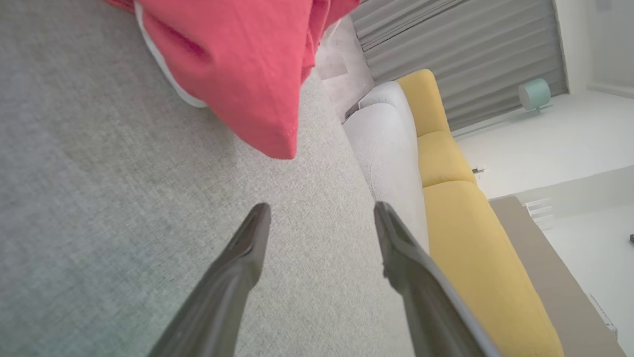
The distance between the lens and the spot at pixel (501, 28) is 2.9 m.
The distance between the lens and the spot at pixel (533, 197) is 1.7 m.
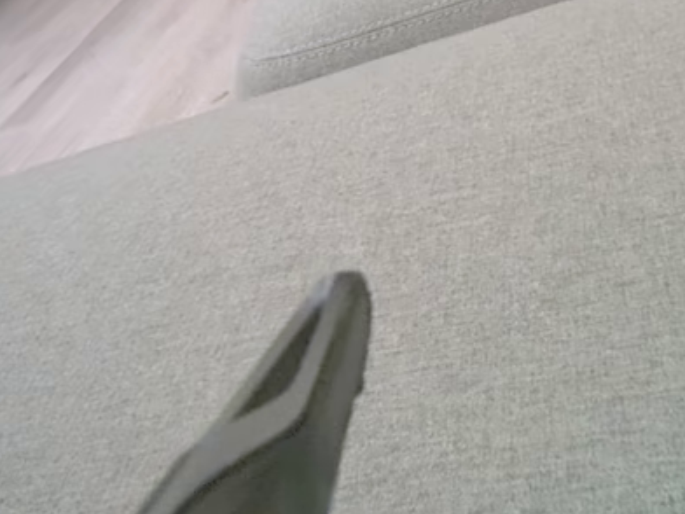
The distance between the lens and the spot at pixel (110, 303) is 0.3 m.
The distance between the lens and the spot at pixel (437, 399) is 0.2 m.
